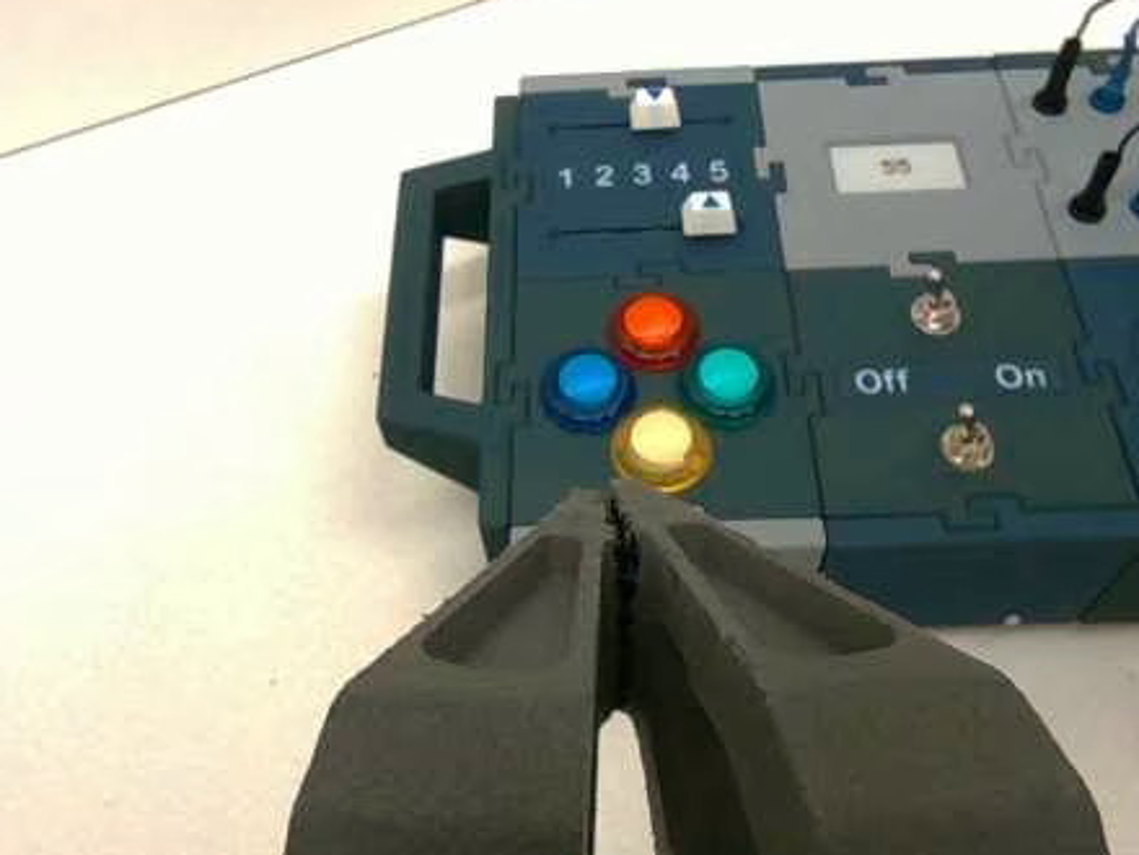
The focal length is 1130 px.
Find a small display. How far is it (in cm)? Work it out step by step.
Position in the image: (891, 167)
Edges: (835, 171), (962, 164)
Size in the image = √((962 - 835)² + (171 - 164)²) = 127 px
Actual size ≈ 4.9 cm
Distance from the camera = focal length × actual size / size in the image = 1130 × 4.9 / 127 = 43.6 cm
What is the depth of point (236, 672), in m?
0.428
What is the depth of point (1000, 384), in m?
0.379
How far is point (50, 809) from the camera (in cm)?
40.4
